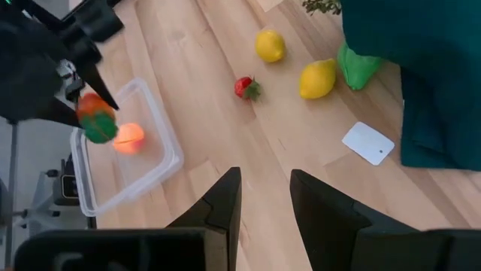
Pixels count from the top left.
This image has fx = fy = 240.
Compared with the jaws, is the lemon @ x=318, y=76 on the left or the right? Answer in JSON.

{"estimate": "right"}

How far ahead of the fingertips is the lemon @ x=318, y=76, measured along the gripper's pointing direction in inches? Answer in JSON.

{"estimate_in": 8}

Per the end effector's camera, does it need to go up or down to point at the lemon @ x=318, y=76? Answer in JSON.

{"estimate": "up"}

